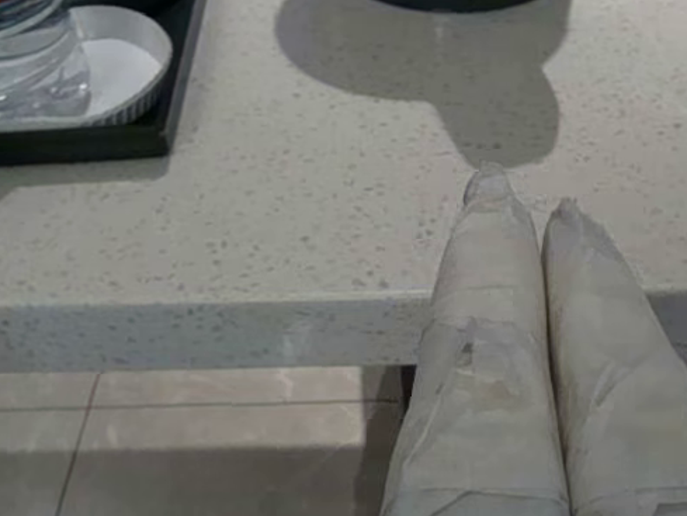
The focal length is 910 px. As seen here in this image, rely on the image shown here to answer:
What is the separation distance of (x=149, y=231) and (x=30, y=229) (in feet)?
0.145

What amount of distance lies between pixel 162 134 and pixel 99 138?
0.025 metres

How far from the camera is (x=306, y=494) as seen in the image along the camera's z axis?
1242mm

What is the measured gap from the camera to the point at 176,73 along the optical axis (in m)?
0.373

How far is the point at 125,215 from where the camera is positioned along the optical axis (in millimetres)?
335

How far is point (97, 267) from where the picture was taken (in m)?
0.314

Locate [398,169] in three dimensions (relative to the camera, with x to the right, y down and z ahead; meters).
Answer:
(0.021, -0.033, 0.336)

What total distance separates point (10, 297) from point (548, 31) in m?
0.243

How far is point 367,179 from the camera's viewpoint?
0.334m

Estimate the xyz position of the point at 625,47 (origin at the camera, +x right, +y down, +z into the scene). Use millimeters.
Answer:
(121, -90, 379)

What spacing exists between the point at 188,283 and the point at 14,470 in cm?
113.8

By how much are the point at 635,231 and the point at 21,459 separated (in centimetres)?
120.9

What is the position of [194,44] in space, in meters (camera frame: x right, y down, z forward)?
(-0.062, -0.092, 0.410)

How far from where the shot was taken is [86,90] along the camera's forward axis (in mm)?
370

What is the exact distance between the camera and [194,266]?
30.8 cm

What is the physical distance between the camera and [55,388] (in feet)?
4.678

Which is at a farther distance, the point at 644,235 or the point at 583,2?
the point at 583,2

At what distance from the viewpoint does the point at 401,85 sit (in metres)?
0.377

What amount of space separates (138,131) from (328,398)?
3.377 feet

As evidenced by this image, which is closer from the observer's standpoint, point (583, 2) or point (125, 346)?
point (125, 346)
